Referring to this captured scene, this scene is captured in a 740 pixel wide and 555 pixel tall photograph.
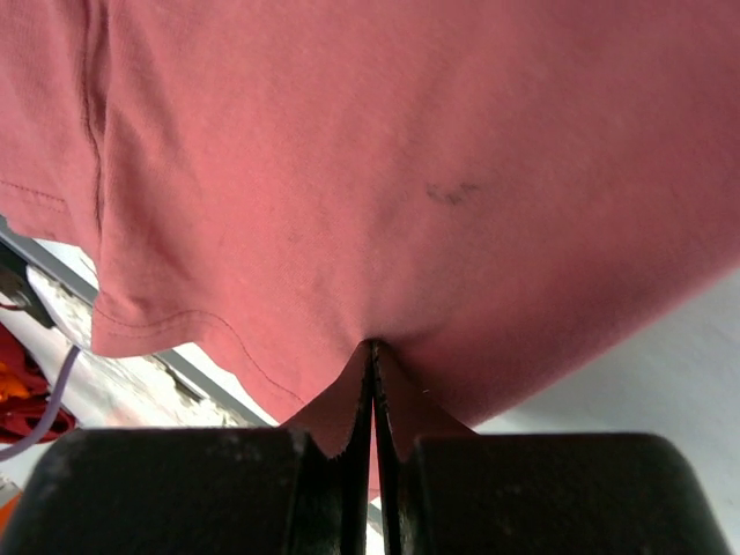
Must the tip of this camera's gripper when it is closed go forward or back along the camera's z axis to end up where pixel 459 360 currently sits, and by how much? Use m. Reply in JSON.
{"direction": "back", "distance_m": 0.024}

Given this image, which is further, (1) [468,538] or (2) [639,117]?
(2) [639,117]

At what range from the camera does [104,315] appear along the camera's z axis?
0.19m

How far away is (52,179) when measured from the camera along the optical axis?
0.19 m

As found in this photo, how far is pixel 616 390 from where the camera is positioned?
107 mm

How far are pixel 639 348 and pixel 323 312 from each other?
0.09m

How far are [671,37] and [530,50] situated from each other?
0.80 inches

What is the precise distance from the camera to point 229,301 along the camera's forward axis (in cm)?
17.5

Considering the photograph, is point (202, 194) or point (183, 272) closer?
point (202, 194)

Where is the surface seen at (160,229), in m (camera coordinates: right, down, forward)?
(-0.080, -0.020, 0.165)

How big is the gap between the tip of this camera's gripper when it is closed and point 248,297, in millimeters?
51

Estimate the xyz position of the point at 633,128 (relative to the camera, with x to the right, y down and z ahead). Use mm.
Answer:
(42, -26, 75)

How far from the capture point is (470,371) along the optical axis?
0.13m

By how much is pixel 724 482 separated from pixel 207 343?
189mm

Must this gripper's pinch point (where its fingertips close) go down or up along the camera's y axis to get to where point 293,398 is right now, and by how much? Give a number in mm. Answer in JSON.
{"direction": "down", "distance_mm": 29}

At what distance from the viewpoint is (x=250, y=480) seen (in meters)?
0.03

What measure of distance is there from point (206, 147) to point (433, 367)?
0.305 feet

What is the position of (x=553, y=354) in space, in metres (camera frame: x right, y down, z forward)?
(0.041, 0.017, 0.108)

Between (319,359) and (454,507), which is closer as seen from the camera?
(454,507)

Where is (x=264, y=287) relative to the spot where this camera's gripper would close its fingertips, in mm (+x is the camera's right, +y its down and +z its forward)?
(-38, -17, 6)

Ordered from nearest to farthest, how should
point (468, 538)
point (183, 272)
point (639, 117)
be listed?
point (468, 538), point (639, 117), point (183, 272)

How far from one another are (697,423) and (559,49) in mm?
86

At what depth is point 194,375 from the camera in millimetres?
264

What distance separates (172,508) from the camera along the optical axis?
31 mm

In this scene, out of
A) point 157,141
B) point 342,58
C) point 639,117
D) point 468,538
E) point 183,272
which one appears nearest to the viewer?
point 468,538

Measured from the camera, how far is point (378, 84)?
94 mm

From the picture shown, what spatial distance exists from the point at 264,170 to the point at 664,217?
0.10 m
